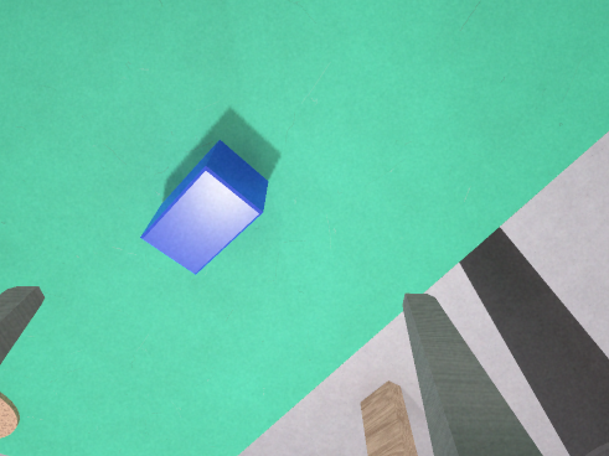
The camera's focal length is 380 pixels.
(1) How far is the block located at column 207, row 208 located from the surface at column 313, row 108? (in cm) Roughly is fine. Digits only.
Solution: 8
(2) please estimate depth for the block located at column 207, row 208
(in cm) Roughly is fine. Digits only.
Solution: 19
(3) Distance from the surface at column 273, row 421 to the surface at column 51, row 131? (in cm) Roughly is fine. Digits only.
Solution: 31
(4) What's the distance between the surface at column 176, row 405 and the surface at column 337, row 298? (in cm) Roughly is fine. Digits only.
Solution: 20
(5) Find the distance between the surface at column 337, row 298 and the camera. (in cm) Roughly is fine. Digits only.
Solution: 28
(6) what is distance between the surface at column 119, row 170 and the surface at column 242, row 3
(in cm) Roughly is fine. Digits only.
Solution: 12
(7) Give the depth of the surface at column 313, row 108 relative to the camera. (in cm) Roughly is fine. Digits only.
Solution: 20
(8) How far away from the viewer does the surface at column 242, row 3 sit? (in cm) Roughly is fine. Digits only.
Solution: 18
